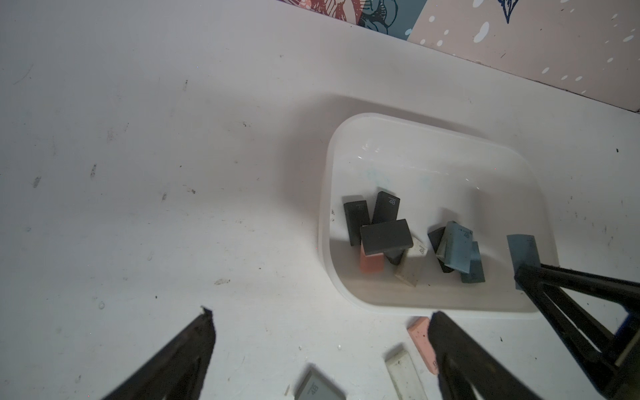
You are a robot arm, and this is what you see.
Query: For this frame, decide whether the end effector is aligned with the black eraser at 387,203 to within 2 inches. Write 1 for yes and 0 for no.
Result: 0
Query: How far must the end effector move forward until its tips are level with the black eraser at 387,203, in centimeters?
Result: About 16.0 centimeters, forward only.
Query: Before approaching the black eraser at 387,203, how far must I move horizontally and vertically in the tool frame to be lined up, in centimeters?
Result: Move the gripper 7.8 centimeters right and 3.4 centimeters down.
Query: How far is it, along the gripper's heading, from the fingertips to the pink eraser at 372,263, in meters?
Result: The pink eraser at 372,263 is 0.112 meters ahead.
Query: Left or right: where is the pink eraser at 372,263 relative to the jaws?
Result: Right, as far as I can tell.
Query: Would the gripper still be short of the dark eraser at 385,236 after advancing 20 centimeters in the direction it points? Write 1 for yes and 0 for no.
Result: 0
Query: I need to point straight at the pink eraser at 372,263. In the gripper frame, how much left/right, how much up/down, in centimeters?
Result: The in-plane displacement from the gripper axis to the pink eraser at 372,263 amounts to 5.4 centimeters right and 7.2 centimeters down.
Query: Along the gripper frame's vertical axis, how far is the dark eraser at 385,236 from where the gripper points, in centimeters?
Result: The gripper's vertical error to the dark eraser at 385,236, expressed in its own frame, is 3.9 centimeters down.
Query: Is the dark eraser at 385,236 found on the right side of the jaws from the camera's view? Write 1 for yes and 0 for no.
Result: 1
